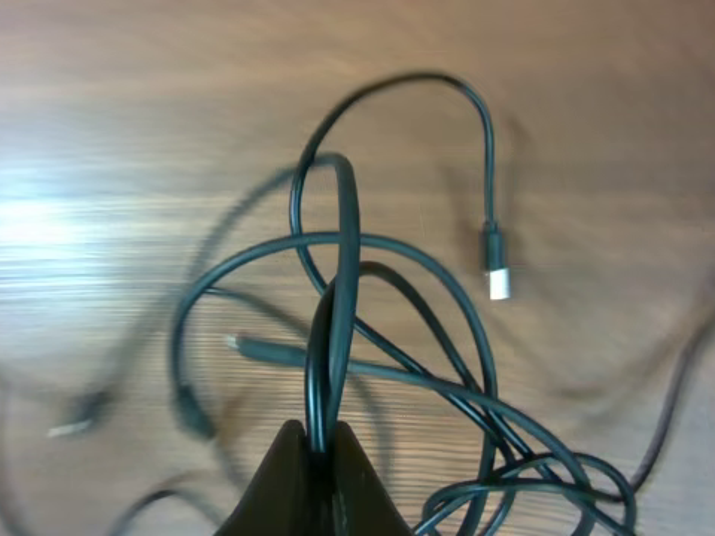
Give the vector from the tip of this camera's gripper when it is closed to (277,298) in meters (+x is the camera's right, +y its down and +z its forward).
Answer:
(-0.029, -0.021, 0.126)

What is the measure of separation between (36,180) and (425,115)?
19.6 cm

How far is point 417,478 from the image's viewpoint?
21.1 cm

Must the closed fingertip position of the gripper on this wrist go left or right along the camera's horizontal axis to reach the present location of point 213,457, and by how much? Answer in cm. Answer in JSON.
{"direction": "left", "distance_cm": 5.8}

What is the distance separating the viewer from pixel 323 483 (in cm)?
7.6

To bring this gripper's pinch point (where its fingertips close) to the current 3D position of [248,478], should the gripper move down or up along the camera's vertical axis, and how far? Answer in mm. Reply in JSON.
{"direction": "down", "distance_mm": 61}

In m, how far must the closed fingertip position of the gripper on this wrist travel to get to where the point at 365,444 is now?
0.127

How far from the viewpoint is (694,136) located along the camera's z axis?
0.714 feet

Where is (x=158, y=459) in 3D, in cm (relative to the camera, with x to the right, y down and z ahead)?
(-9.3, 8.9, 21.7)

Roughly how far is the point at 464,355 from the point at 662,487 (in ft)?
0.309

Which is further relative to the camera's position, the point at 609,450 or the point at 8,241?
the point at 8,241

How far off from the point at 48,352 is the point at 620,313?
263 millimetres

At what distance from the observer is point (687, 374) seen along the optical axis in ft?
0.688

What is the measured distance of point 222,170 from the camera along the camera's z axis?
0.744 feet

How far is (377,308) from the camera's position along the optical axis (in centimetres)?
21.8

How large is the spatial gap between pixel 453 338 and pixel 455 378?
1.7 centimetres

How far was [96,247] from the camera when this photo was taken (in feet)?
0.745

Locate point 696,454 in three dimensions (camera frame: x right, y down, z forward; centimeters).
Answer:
(13.7, 7.6, 20.7)

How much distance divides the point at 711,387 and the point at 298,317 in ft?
0.571

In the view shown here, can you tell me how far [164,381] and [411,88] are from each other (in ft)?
0.587

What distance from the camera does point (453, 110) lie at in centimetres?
22.4

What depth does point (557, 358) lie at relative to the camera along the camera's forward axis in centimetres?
21.3

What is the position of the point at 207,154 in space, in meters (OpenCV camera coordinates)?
(-0.073, -0.055, 0.228)

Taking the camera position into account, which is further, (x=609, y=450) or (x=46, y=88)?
(x=46, y=88)

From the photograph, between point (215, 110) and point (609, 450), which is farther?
point (215, 110)
